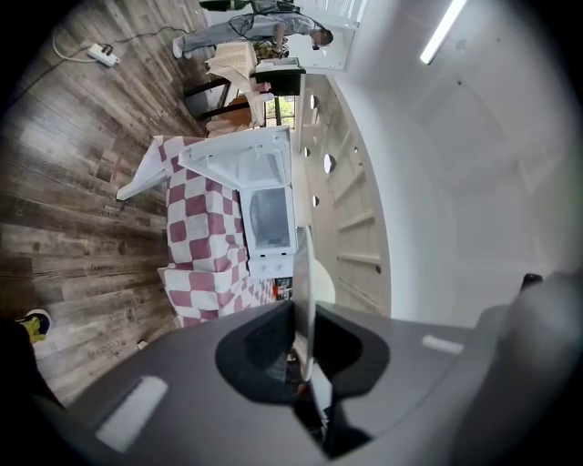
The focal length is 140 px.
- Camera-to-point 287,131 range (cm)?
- Roughly 23.0 cm
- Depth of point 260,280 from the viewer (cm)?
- Roughly 87.1 cm
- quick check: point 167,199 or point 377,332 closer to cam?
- Point 377,332
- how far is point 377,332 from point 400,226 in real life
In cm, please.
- Roughly 201.5 cm
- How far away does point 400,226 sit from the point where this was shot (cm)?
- Roughly 153.8 cm
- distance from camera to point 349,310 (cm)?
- Roughly 8.0 cm
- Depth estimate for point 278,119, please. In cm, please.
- Roughly 153.0 cm
